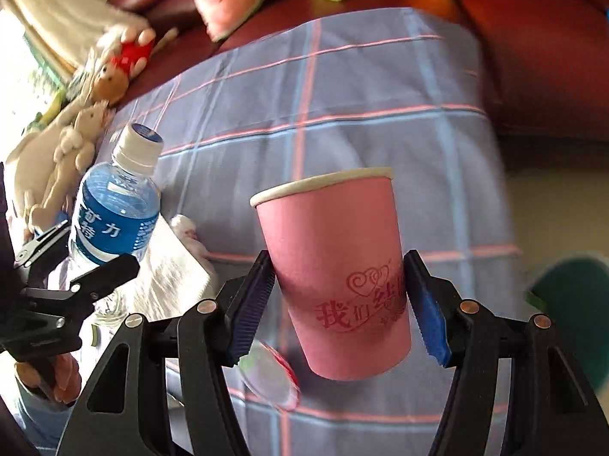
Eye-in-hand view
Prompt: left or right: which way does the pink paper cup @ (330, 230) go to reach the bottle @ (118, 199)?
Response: left

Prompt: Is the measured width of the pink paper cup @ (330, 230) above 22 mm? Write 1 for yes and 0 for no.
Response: 1

